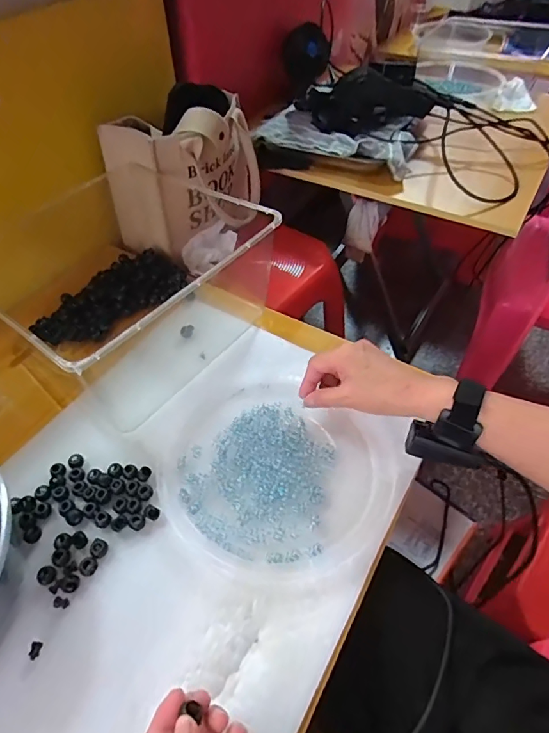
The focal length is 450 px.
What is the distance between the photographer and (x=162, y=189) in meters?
0.691

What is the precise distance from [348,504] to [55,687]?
307 millimetres

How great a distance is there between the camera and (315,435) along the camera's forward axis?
1.741ft

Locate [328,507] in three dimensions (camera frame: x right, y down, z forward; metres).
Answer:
(0.055, 0.145, 0.474)

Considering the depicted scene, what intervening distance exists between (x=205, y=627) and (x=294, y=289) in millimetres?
599

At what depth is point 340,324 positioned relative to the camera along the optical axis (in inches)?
36.55

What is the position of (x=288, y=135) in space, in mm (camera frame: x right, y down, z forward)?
(28, -463, 882)

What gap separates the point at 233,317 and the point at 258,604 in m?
0.378

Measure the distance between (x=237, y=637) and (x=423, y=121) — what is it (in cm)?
100.7

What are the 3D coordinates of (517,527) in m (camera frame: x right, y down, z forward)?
(0.488, 0.323, 0.944)

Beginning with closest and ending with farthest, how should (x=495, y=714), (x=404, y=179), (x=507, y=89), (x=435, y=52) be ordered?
1. (x=495, y=714)
2. (x=404, y=179)
3. (x=507, y=89)
4. (x=435, y=52)

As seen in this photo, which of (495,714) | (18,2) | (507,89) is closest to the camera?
(495,714)

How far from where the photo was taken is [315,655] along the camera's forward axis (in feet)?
1.316

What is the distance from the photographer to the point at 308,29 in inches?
39.56

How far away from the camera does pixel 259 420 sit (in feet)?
1.784

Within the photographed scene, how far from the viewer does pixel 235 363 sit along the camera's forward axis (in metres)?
0.611

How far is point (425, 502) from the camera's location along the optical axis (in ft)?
2.693

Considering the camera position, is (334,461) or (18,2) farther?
(18,2)

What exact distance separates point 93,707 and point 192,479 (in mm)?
205

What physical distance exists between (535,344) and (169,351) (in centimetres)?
110.1

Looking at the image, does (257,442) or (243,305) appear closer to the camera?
(257,442)

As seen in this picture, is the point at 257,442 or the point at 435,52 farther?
the point at 435,52

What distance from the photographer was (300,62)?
1.043 metres
